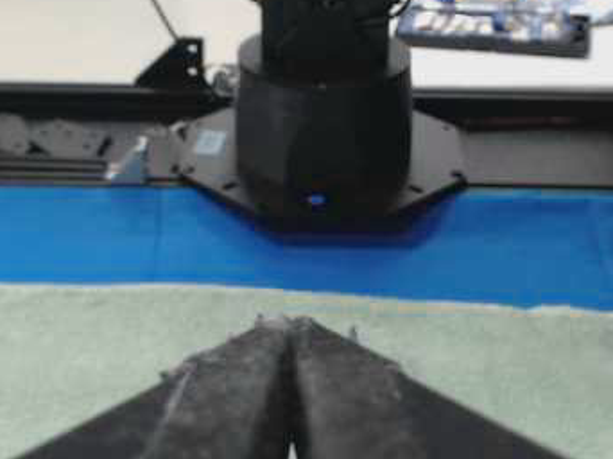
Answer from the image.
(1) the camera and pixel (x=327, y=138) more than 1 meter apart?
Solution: no
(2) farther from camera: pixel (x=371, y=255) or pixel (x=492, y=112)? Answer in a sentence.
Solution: Checking pixel (x=371, y=255) against pixel (x=492, y=112), the farther from the camera turns out to be pixel (x=492, y=112).
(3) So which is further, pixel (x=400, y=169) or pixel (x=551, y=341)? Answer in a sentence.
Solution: Between pixel (x=400, y=169) and pixel (x=551, y=341), the greater distance from the camera belongs to pixel (x=400, y=169).
